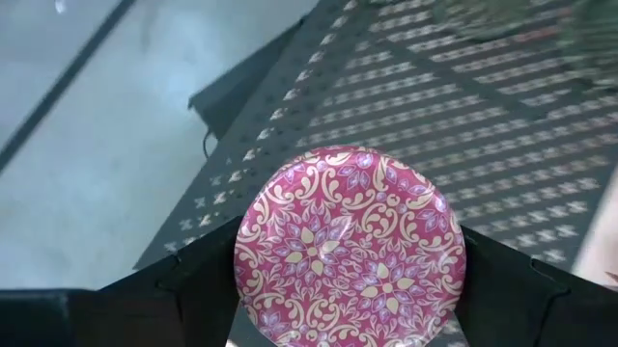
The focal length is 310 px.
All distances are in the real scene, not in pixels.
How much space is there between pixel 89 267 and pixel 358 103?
130.4 cm

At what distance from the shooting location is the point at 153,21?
131.1 cm

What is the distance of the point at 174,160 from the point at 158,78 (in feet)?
1.166

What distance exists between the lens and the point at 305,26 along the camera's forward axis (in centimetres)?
21.1

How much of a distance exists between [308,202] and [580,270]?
1.116ft

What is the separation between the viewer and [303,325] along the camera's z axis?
0.085m

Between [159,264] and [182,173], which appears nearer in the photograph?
[159,264]

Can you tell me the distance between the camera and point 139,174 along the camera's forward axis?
118.2 cm

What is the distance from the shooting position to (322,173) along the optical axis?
0.261 ft

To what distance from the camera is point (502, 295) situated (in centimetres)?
7.1

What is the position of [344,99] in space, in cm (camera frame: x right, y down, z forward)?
(2.0, -4.9, 19.7)

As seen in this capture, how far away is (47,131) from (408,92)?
1.546m

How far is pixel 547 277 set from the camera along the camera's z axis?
0.065 meters

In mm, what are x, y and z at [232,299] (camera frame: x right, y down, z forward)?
(-22, 34, 87)

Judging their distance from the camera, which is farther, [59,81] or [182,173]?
[59,81]

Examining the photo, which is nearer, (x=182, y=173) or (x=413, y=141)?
(x=413, y=141)

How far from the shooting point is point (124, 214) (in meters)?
1.153
